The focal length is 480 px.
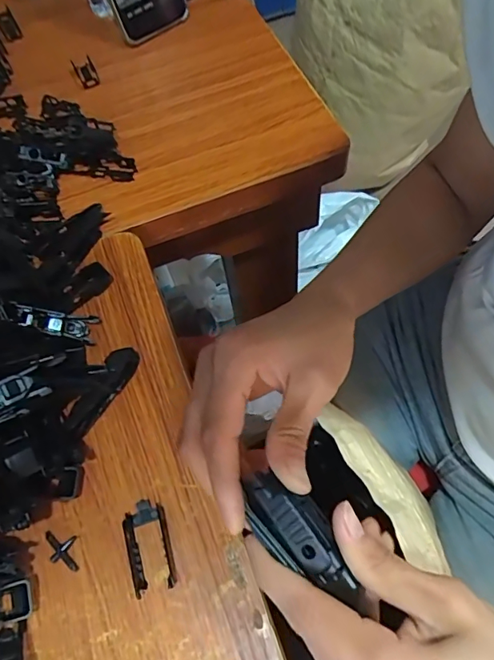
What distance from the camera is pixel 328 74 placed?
0.88 metres

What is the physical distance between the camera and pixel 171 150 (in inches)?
16.74

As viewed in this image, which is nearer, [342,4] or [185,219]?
[185,219]

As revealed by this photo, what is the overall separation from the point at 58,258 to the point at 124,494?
7.24 inches

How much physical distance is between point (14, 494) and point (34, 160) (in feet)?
0.91

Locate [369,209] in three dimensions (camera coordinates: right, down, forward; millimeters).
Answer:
(259, -255, 1010)

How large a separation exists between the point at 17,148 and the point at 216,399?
12.73 inches

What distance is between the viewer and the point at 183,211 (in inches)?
15.61

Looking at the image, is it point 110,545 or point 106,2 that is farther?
point 106,2

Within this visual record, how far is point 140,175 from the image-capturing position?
41.6cm

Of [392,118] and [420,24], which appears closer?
[420,24]

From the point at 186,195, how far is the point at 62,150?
0.11 metres

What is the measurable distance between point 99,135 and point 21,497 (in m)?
0.30

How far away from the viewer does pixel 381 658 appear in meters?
0.17

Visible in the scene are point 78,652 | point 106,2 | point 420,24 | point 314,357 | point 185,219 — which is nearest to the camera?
point 314,357

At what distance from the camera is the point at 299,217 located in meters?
0.48

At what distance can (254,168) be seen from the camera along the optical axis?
1.337ft

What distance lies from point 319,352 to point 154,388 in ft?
0.46

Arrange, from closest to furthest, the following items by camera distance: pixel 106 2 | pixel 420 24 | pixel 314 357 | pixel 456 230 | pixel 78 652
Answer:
pixel 314 357 < pixel 78 652 < pixel 456 230 < pixel 106 2 < pixel 420 24

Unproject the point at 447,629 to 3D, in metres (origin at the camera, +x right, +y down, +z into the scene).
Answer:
(0.074, 0.111, 0.178)

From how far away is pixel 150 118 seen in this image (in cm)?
45.0

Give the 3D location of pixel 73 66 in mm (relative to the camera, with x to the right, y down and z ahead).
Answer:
(-180, -273, 494)

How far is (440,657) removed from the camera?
0.17 m
